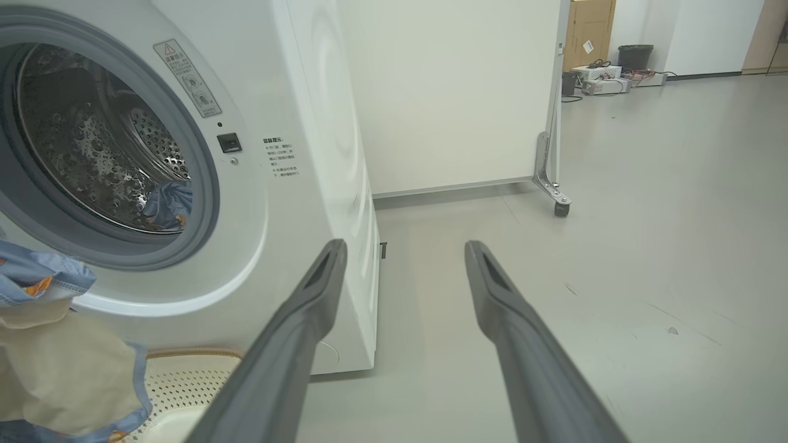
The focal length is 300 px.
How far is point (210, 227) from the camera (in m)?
0.405
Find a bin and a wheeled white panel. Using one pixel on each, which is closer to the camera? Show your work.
Bin: pixel (635, 55), depth: about 248.9 cm
Wheeled white panel: pixel (449, 92), depth: about 92.5 cm
Comparison: 92.5 < 248.9
Closer: wheeled white panel
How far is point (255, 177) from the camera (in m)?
0.364
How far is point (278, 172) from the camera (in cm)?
34.7
